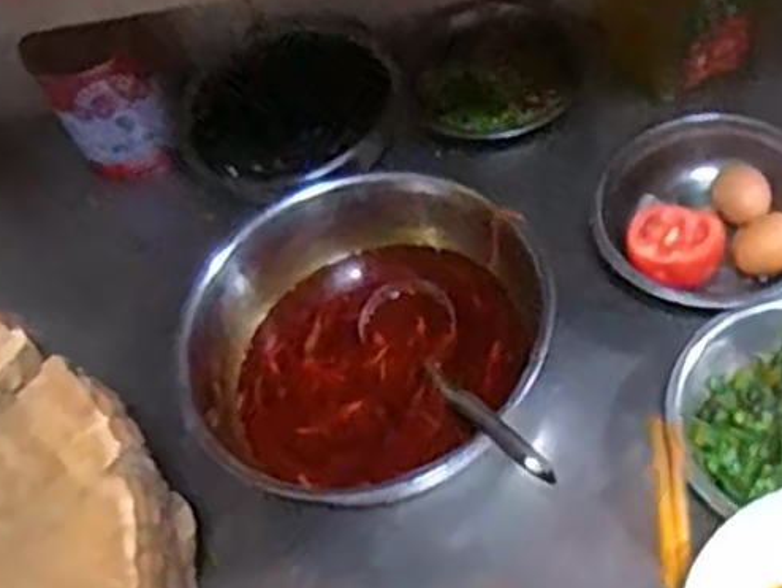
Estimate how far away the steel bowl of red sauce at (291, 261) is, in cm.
74.2
